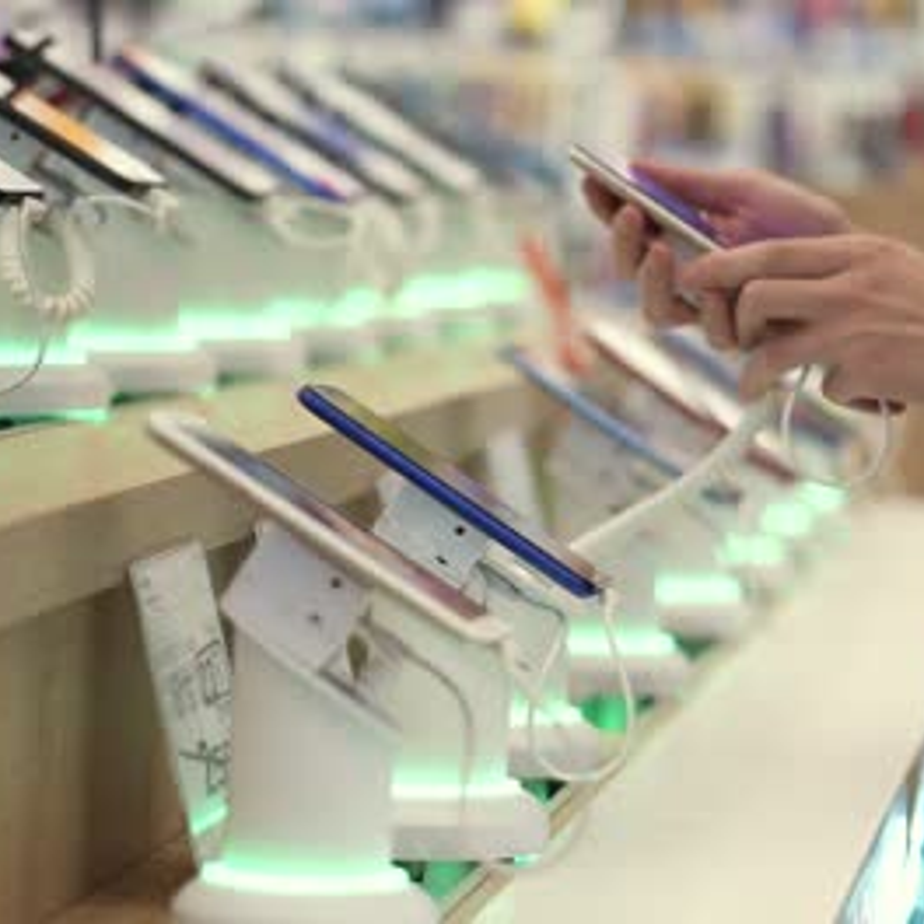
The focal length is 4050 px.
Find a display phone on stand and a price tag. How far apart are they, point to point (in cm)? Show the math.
Display phone on stand: pixel (320, 526), depth ≈ 147.8 cm
Price tag: pixel (190, 684), depth ≈ 161.6 cm
Gap across the image ≈ 9.1 cm
Depth gap = 161.6 - 147.8 = 13.8 cm
Distance = √(gap across the image² + depth gap²) = √(9.1² + 13.8²) = 16.5 cm
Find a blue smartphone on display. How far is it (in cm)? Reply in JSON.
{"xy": [449, 488], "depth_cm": 161.8}
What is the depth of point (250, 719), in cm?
152.2
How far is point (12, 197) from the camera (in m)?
1.656
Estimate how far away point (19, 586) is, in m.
1.518
